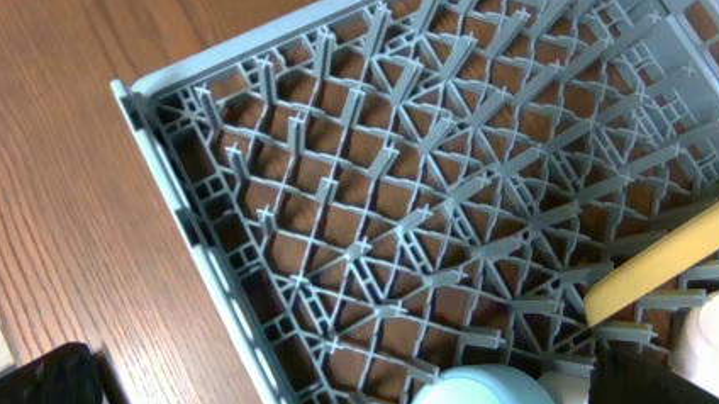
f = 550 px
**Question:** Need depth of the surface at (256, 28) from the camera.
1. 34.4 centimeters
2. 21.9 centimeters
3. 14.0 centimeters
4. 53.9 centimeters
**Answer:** 4.

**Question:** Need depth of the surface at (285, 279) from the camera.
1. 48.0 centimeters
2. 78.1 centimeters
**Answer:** 1.

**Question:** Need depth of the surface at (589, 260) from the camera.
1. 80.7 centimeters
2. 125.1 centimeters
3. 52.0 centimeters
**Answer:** 3.

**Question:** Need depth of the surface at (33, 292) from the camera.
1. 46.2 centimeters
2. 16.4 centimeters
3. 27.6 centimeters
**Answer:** 1.

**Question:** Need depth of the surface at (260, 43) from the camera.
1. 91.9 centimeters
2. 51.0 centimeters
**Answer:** 2.

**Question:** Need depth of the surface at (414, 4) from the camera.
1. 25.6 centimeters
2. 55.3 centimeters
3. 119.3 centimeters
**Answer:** 2.

